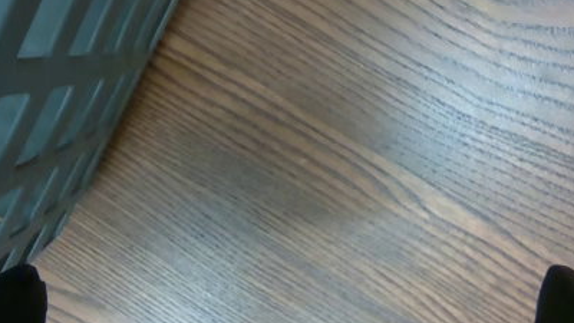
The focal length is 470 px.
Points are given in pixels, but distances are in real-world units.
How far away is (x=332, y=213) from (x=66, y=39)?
17.0cm

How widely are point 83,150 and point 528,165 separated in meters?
0.218

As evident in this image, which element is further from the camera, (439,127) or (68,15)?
(439,127)

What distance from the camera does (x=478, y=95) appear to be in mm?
237

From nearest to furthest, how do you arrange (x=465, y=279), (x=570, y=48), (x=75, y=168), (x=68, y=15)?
1. (x=68, y=15)
2. (x=75, y=168)
3. (x=570, y=48)
4. (x=465, y=279)

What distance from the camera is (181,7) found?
0.243 metres

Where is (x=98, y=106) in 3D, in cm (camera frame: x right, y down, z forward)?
(-7.7, -2.2, 18.9)

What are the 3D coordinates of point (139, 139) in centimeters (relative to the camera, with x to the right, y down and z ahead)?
(-8.2, -1.2, 26.0)

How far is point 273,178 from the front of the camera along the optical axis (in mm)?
257

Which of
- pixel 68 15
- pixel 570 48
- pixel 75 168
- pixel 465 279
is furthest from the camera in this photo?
pixel 465 279

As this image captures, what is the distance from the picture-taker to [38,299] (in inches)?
3.78

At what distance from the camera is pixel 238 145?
255 mm

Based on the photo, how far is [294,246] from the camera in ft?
0.866

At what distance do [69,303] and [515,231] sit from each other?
260 mm

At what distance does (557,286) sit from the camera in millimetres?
86

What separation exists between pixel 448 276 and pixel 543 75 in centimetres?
11.7

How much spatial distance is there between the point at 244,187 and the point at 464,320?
0.142 metres

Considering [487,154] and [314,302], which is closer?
[487,154]

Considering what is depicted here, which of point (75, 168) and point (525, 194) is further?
point (525, 194)

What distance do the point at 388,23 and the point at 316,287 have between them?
149 mm

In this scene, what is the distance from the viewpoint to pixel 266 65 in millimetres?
245

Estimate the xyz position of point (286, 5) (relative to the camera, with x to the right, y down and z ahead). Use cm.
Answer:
(0.0, -8.1, 23.7)

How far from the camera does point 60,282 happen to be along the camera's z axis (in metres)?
0.284
